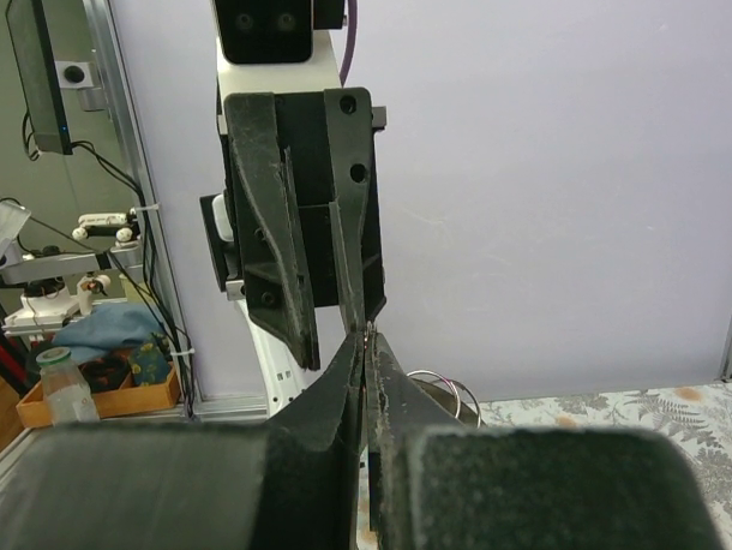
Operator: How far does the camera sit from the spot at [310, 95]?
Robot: Roughly 20.8 cm.
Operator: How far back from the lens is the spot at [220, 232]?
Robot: Estimated at 55.8 cm.
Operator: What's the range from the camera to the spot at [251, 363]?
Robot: 86.6 cm.
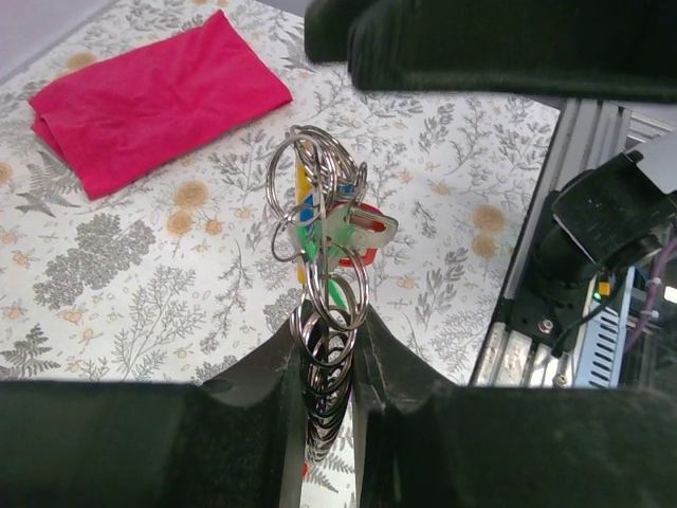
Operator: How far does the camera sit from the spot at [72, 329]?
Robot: Roughly 40.2 cm.
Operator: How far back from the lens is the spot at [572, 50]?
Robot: Estimated at 8.8 cm.
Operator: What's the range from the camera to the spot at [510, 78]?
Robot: 8.6 cm.
